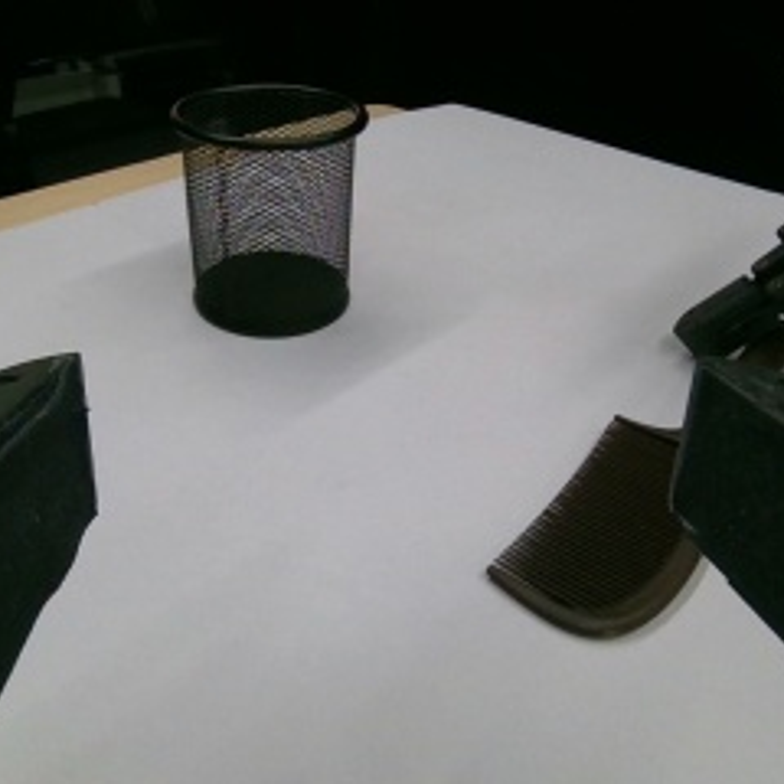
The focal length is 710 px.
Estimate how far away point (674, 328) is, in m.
0.349
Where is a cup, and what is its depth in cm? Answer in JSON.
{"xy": [276, 230], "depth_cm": 32.1}
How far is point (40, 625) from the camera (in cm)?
22.1
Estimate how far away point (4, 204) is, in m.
0.518
